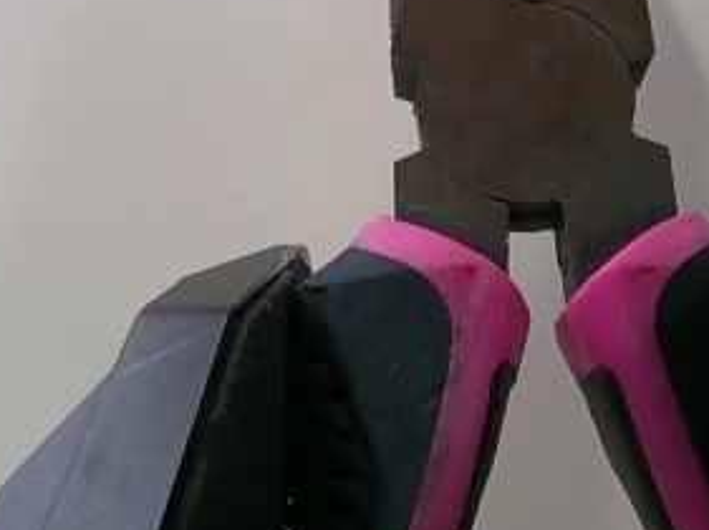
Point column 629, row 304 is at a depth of 8.0 cm.
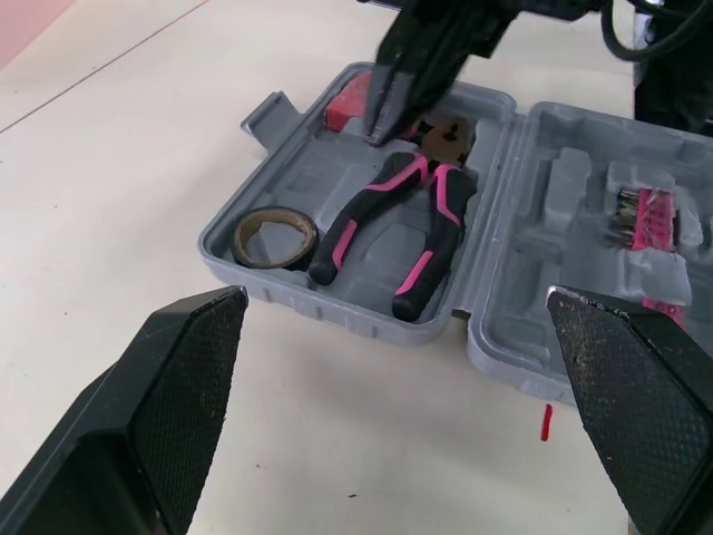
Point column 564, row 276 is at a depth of 21.5 cm.
